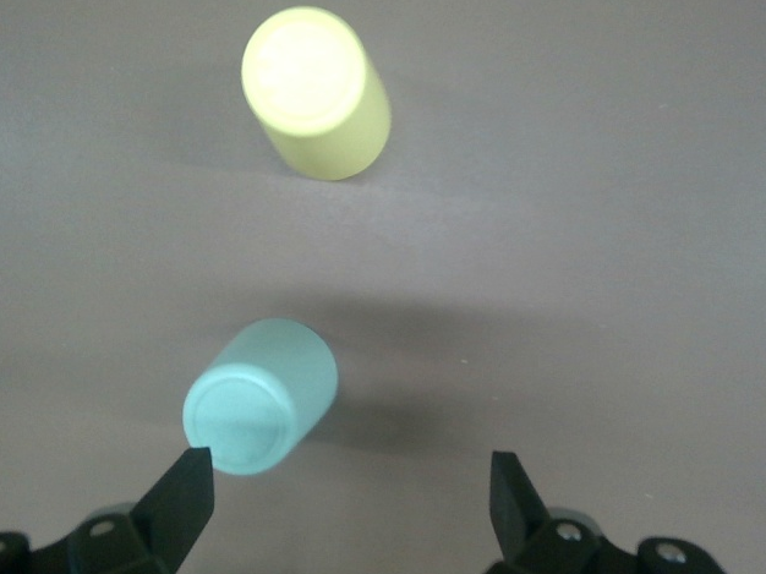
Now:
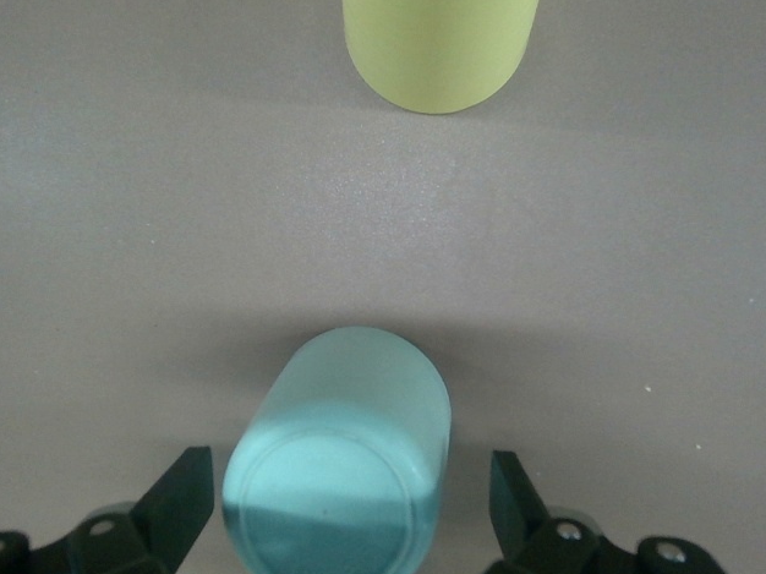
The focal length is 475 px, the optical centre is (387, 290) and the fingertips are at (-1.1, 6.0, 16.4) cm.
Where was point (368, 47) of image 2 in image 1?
[279, 148]
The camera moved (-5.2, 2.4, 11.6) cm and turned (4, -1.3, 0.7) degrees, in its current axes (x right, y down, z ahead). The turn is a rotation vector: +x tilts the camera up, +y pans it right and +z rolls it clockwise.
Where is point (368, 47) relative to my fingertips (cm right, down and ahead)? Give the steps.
Same point in image 1: (279, 148)
Lens distortion: small
Without the rotation = (279, 148) rotated by (-4, 1.3, -0.7) degrees = (291, 185)
Parallax in y = 185 − 47 = 138 px
Pixels from centre = 185 − 290 = -105 px
Depth = (focal length × move down − pixels from centre × move ahead) / parallax = (475 × 2.4 − (-105) × 11.6) / 138 = (1140 − (-1218)) / 138 = 2358 / 138 = 17.1 cm
Right of the camera = (x − centre x) × depth / focal length = (368 − 387) × 17.1 / 475 = -0.7 cm
Down from the camera = (y − centre y) × depth / focal length = (47 − 290) × 17.1 / 475 = -8.7 cm
Offset = (right, down, depth) − fingertips = (-0.7, -8.7, 17.1) − (-1.1, 6.0, 16.4) = (0.4, -14.7, 0.7) cm
Between the fingers? no
